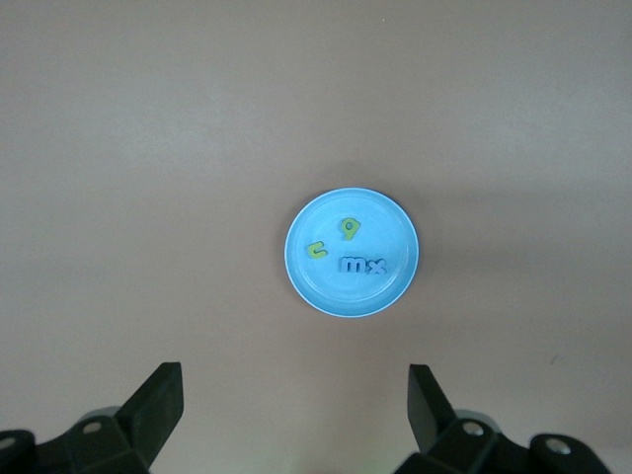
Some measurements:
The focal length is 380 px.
Q: Estimate the distance between the camera and the surface at 105,234. Give it in millimeters.
A: 593
Q: How far away from the viewer does the surface at 65,26 sit (millimeters)?
A: 531
Q: What's the depth to the surface at 601,160 (millimeters)?
A: 571
Q: Checking: how far is the surface at 524,161 from my camera right now (millimeters)?
A: 571
Q: What's the depth to the surface at 521,395 (millimeters)?
A: 649
Q: What depth would a depth sensor at the camera report for the surface at 60,150 (millimeters)?
A: 566
